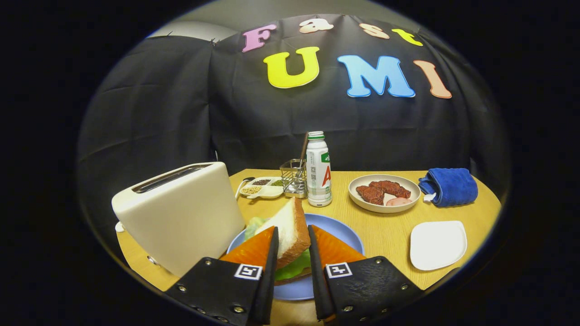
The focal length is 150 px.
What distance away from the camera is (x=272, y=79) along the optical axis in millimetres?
622

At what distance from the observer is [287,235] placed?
11.6cm

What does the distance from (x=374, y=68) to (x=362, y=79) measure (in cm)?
10.6

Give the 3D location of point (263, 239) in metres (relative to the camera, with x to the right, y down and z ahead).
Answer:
(-0.027, 0.073, 0.108)

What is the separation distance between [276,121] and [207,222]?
60.8 centimetres

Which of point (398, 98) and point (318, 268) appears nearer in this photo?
point (318, 268)

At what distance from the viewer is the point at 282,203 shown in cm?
38.9

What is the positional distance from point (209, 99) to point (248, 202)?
0.84 metres

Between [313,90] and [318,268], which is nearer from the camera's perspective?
[318,268]

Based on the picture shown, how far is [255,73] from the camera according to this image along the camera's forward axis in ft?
2.06

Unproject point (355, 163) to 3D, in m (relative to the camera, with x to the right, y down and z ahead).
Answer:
(0.272, -0.007, 0.613)

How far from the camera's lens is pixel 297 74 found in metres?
0.58

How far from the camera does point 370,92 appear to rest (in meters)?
0.50

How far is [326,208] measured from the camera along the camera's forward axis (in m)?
0.34

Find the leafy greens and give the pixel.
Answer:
(295,268)

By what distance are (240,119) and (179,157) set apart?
1.421 feet

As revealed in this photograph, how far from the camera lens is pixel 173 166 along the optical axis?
59.4cm

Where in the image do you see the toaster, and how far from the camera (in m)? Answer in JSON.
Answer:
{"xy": [181, 212], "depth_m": 0.131}

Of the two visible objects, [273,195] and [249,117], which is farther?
[249,117]
